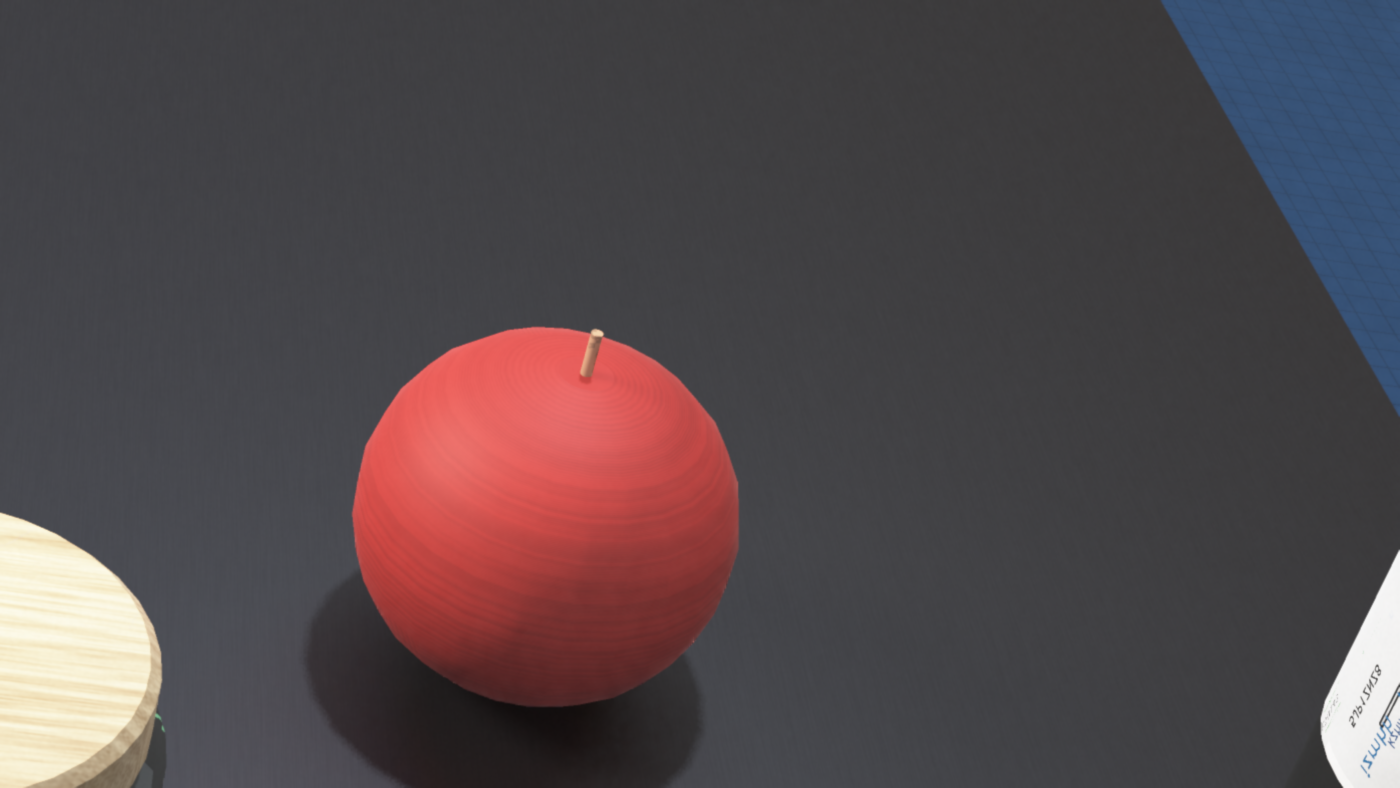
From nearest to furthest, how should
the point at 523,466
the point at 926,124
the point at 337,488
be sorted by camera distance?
the point at 523,466 → the point at 337,488 → the point at 926,124

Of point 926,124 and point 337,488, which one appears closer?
point 337,488

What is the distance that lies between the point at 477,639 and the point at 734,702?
0.258 feet

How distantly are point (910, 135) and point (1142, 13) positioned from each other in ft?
0.516

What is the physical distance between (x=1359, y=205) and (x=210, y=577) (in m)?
2.514

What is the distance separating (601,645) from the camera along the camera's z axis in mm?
564

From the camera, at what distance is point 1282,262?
850mm

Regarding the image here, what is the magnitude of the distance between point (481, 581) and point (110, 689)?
131mm

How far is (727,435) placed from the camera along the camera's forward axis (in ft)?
2.303

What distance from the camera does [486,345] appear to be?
1.910ft

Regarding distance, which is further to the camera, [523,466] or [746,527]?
[746,527]

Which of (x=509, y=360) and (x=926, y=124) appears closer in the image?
(x=509, y=360)

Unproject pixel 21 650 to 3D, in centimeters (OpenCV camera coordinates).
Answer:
(-10.6, 4.0, 43.7)

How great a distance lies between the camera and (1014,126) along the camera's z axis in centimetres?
88.1

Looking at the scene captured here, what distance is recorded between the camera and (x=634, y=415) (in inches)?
22.35

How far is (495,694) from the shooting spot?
57.7 cm

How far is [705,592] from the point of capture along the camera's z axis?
57.5 centimetres

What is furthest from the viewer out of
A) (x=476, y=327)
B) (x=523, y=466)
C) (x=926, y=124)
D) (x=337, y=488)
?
(x=926, y=124)

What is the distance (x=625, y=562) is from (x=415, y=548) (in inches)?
1.68

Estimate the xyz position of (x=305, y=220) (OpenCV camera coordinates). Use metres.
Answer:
(-0.104, -0.046, 0.735)

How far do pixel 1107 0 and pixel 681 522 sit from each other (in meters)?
0.468

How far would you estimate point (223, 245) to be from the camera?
0.716 m

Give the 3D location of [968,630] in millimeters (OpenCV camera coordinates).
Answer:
(63, 56, 661)
